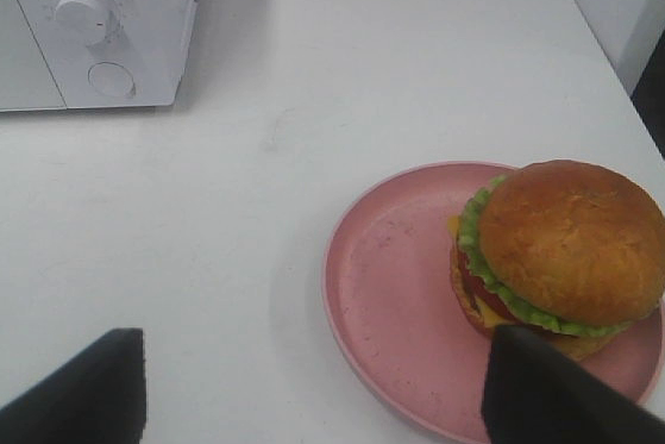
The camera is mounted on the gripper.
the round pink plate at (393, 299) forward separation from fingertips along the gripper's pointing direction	24 cm
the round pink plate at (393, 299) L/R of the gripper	Right
